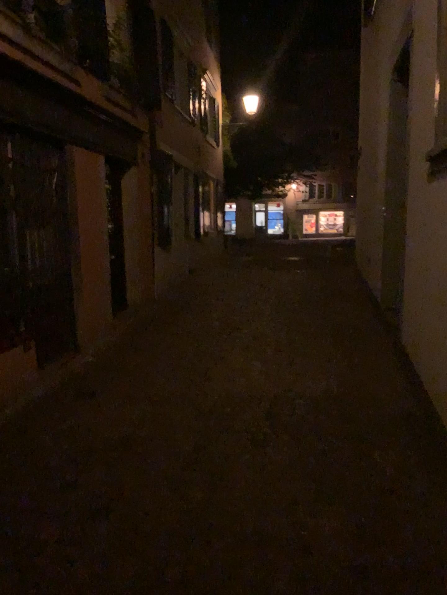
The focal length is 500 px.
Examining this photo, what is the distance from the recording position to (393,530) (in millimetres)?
2383

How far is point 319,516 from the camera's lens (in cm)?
252

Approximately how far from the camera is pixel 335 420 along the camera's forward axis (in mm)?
3578

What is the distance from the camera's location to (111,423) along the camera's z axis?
3656mm

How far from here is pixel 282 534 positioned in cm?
240

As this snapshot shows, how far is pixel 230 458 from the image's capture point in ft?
10.3

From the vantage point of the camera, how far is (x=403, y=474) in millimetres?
2846

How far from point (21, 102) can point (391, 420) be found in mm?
3740

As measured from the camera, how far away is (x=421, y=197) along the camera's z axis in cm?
395

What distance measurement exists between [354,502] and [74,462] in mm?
1689

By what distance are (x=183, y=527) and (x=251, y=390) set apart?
71.1 inches

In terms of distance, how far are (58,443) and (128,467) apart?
1.95ft

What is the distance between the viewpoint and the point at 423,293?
3.83 m

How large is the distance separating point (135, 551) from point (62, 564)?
323mm

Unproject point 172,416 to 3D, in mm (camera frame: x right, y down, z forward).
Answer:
(-380, 945, 3779)

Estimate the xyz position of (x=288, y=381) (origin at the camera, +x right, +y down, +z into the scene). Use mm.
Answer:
(578, 790, 4379)

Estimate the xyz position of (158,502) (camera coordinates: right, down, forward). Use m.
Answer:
(-0.35, 1.15, 2.72)
